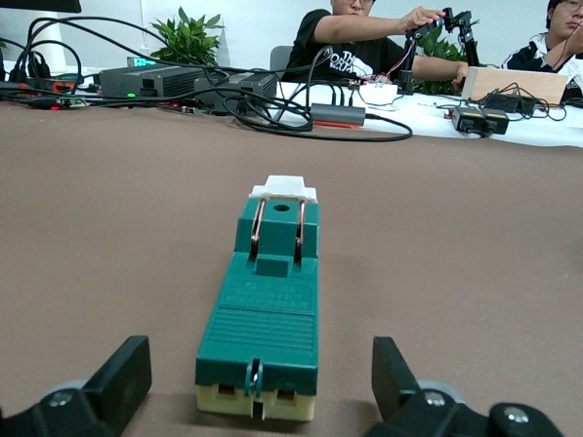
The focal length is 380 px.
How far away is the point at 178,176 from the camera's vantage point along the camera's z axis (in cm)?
37.0

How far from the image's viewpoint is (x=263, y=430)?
13.8 cm

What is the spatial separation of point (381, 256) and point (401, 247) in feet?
0.072

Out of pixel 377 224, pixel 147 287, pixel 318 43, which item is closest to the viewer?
pixel 147 287

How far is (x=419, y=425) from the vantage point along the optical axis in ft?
0.303

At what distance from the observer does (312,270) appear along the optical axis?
179 millimetres

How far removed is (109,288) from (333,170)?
27.2cm

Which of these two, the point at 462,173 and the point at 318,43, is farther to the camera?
the point at 318,43

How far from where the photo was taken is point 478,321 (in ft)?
0.663

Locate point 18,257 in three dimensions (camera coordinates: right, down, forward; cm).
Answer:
(-16.7, 2.4, 22.9)

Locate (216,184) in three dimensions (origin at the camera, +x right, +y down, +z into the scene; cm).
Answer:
(-7.1, -3.2, 35.8)

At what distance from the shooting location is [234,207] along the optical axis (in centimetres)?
31.5

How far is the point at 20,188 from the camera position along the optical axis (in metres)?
0.319

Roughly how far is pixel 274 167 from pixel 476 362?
289mm

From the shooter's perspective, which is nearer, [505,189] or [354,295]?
[354,295]

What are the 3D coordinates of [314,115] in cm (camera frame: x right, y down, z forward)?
(4.0, -17.7, 65.1)

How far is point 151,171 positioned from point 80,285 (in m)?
0.192

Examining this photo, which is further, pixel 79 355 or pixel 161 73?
pixel 161 73

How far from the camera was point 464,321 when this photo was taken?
20.2cm

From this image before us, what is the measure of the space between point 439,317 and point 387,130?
475mm

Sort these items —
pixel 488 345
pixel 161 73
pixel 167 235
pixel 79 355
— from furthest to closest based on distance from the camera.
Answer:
1. pixel 161 73
2. pixel 167 235
3. pixel 488 345
4. pixel 79 355

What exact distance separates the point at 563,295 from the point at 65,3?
2.891 feet

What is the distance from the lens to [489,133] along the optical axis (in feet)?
2.224
